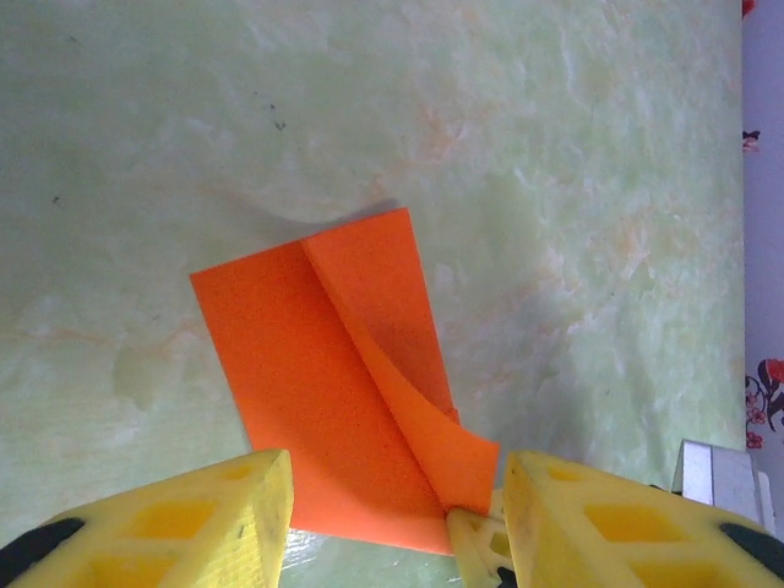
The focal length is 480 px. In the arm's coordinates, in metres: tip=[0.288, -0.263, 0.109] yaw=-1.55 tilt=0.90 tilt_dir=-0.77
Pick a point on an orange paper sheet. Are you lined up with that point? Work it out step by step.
Orange paper sheet: pixel (320, 319)
Spot straight below the gripper: (217, 392)
Gap right in the image: about 0.041 m
Gap up in the image: about 0.026 m
Image right, in the arm's axes = (cos(yaw), sin(yaw)) = (cos(-1.55), sin(-1.55)) = (0.021, -1.000)
Image up, in the arm's axes = (-sin(yaw), cos(yaw)) = (1.000, 0.021)
Move = gap right * image right + gap up * image up = 0.041 * (0.021, -1.000) + 0.026 * (1.000, 0.021) = (0.027, -0.040) m
Target = tip + move = (0.288, -0.263) + (0.027, -0.040) = (0.315, -0.303) m
Length of the move = sqrt(0.027^2 + (-0.040)^2) = 0.048 m
Lined up (within 0.02 m)? 0.048 >= 0.02, so no
